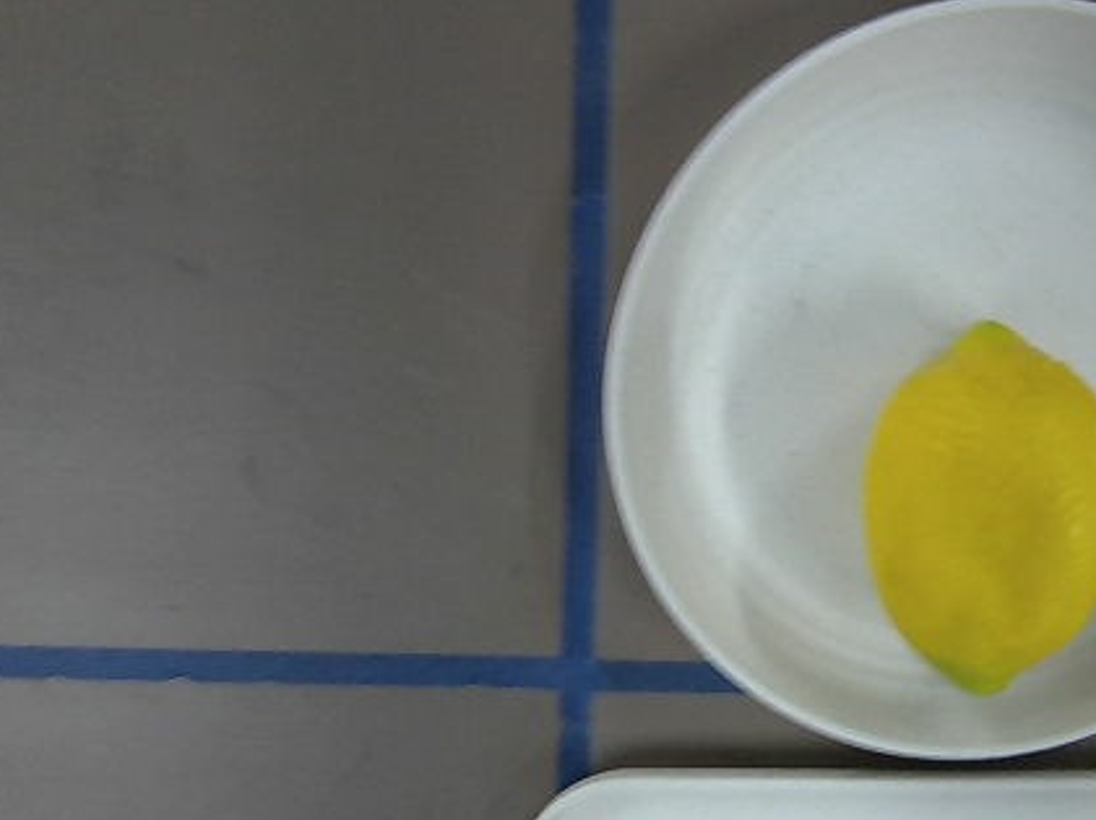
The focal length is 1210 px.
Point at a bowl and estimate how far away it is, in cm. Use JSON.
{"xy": [1040, 165], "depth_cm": 32.4}
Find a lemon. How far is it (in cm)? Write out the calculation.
Position in the image: (993, 495)
Edge pixels: (888, 404), (1093, 608)
Size in pixels = √((1093 − 888)² + (608 − 404)²) = 289 px
Real size ≈ 7.0 cm
Depth = focal length × real size ÷ size in pixels = 1210 × 7.0 ÷ 289 = 29.3 cm
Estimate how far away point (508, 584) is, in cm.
35.0
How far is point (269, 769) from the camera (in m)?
0.36
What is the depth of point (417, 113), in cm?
32.1
